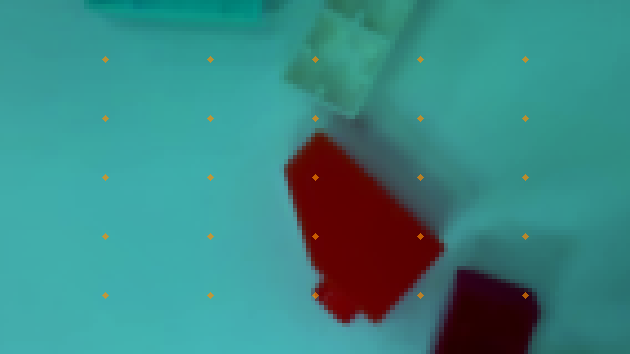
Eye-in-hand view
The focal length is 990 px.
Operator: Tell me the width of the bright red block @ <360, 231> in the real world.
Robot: 19 mm
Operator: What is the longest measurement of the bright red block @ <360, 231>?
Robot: About 29 mm, I think.
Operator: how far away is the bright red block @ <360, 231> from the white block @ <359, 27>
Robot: Straight line: 38 mm.
